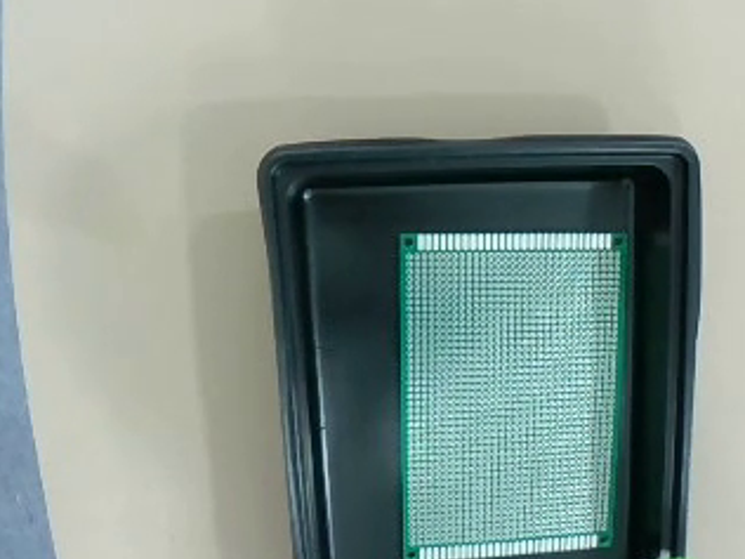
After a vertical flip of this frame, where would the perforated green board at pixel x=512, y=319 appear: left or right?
Right.
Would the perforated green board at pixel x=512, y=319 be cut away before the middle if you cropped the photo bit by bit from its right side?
Yes.
